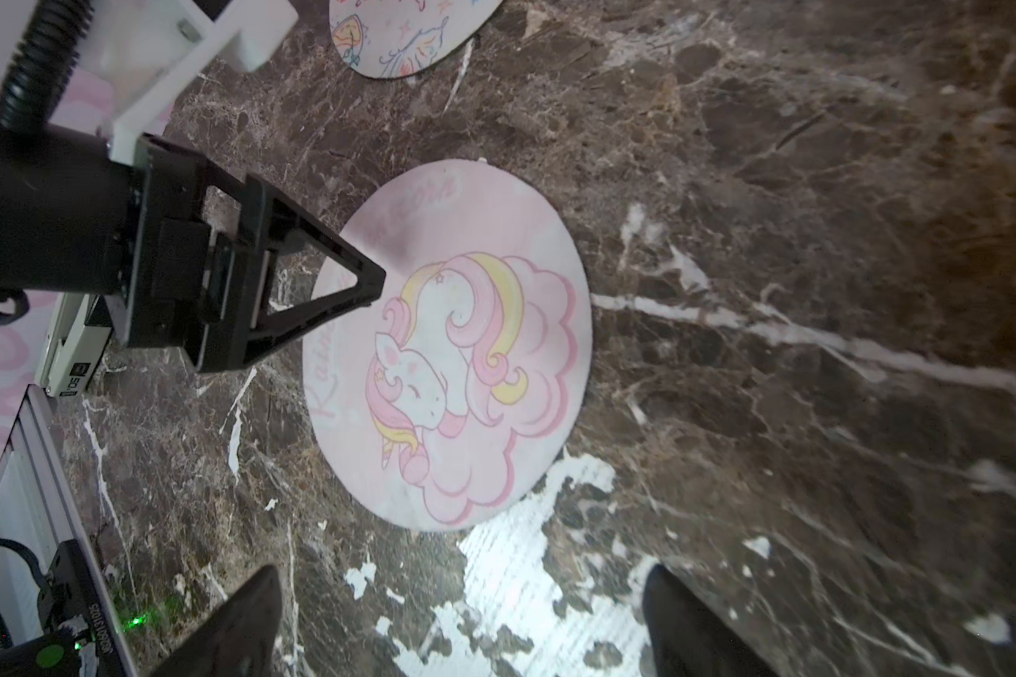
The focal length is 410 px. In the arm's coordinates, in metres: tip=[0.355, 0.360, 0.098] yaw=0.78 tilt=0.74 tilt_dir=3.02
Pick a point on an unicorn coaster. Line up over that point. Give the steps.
Unicorn coaster: pixel (444, 377)
Spot straight below the gripper: (578, 460)
Offset right in the image: about -0.067 m
Offset up in the image: about 0.030 m
Image right, in the arm's axes = (cos(yaw), sin(yaw)) = (cos(0.78), sin(0.78)) = (0.711, 0.703)
Image up, in the arm's axes = (-sin(yaw), cos(yaw)) = (-0.703, 0.711)
Move = offset right * image right + offset up * image up = -0.067 * (0.711, 0.703) + 0.030 * (-0.703, 0.711) = (-0.069, -0.026) m
Goal = tip + move = (0.355, 0.360) + (-0.069, -0.026) = (0.286, 0.334) m
Distance to move = sqrt((-0.069)^2 + (-0.026)^2) = 0.074 m
Lined up to begin with (within 0.02 m)? 0.074 >= 0.02, so no
